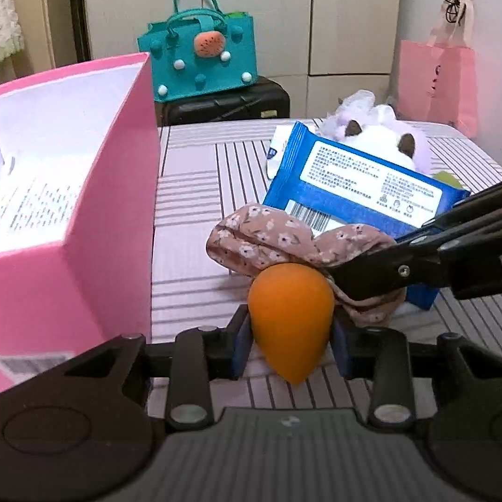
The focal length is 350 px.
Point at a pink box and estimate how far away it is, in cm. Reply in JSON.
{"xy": [34, 187], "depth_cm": 29.0}
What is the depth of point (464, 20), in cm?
74.8
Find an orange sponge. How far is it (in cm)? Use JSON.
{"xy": [290, 298], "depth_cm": 13.6}
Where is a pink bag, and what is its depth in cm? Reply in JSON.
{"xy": [437, 88], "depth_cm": 88.0}
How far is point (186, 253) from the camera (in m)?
0.240
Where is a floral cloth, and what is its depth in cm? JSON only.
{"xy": [256, 237], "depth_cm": 16.4}
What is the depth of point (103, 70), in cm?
28.3
